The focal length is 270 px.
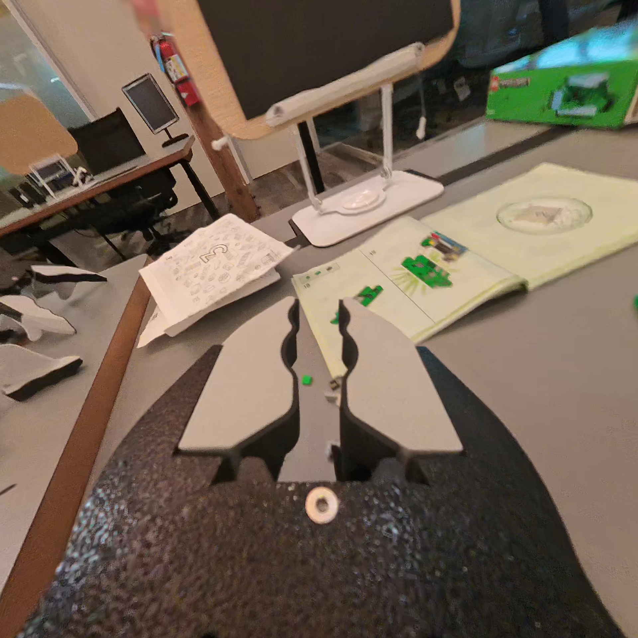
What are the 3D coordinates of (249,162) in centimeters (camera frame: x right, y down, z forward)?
(-87.6, -196.7, 336.8)

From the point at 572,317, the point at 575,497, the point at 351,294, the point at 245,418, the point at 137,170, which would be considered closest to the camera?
the point at 245,418

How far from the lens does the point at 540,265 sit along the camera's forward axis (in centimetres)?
25.4

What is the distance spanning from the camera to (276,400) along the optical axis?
0.075 m

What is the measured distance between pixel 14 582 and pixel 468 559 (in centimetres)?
28.0

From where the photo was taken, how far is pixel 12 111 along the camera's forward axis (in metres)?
1.143

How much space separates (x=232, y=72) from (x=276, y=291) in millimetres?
258

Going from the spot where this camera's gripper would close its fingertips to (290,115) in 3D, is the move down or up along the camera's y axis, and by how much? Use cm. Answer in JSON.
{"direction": "up", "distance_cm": 24.1}

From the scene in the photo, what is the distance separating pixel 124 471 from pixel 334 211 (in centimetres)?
46.4

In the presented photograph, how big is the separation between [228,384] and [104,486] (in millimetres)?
33

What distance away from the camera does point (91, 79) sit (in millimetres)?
2567

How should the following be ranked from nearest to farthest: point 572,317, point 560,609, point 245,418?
point 560,609
point 245,418
point 572,317

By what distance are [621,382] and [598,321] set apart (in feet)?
0.173

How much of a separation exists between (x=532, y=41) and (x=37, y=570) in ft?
13.898

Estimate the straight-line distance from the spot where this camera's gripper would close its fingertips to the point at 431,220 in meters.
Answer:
0.294

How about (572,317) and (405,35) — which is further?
(405,35)

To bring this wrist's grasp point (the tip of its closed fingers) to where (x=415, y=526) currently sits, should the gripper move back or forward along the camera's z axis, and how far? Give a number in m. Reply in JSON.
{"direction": "back", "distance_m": 0.097}

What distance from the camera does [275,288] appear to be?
14.26 inches

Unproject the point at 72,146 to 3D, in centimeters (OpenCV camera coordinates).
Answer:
(-119.0, -83.4, 129.5)

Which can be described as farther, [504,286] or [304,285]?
[304,285]

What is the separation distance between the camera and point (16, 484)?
0.216 m

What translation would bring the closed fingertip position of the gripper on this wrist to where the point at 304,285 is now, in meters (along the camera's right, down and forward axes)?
(-0.019, -0.034, 0.198)

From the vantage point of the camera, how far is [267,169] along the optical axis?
3483 mm

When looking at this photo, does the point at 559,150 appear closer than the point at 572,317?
No

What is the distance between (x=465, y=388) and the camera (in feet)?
0.259

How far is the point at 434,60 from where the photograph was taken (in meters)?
0.349

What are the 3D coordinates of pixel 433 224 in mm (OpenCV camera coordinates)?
(152, -126, 355)
